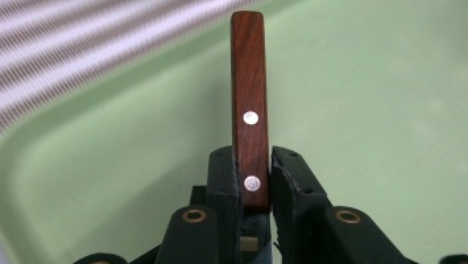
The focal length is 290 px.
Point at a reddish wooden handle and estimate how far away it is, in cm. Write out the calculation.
Pixel: (249, 131)
Endpoints: (233, 112), (267, 111)
Apparent span = √((267 - 233)² + (112 - 111)²) = 34 px
True span ≈ 1.2 cm
Depth = focal length · true span / apparent span = 290 · 1.2 / 34 = 10.2 cm
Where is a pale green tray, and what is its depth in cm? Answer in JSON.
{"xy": [388, 66], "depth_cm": 19.4}
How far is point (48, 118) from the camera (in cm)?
13.1
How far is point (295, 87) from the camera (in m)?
0.17
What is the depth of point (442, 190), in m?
0.16
